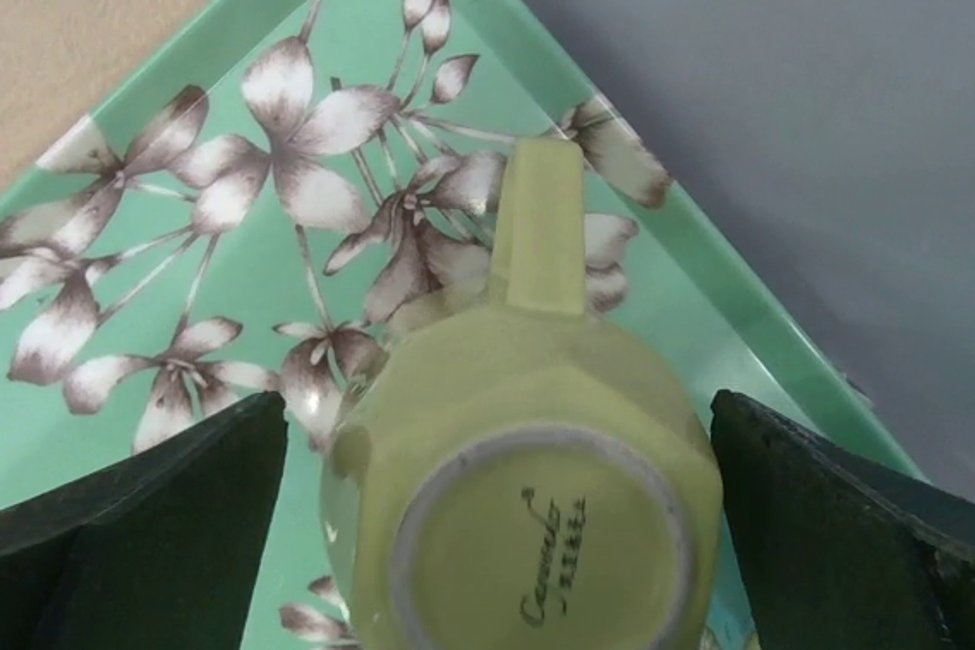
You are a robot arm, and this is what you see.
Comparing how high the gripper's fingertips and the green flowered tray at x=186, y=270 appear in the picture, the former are lower.
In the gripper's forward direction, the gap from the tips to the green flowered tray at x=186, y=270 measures 76 mm.
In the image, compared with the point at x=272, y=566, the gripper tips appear higher.
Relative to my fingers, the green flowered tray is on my left.
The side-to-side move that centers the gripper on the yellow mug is 5 mm right.
